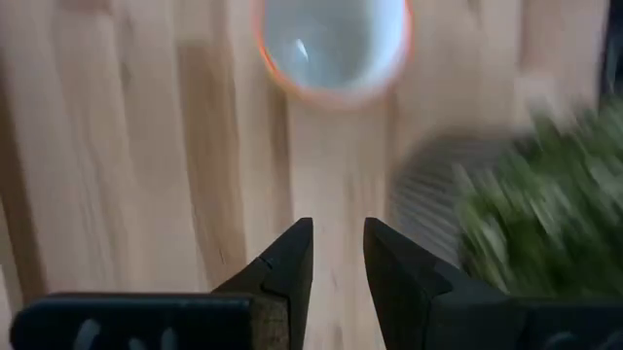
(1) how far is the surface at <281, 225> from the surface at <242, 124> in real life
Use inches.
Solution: 3.8 inches
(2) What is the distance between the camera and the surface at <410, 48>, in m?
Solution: 0.282 meters
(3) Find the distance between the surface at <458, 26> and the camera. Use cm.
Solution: 28.5 centimeters
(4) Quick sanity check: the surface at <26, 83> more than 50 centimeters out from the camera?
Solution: no
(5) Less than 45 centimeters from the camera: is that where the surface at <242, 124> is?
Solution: yes
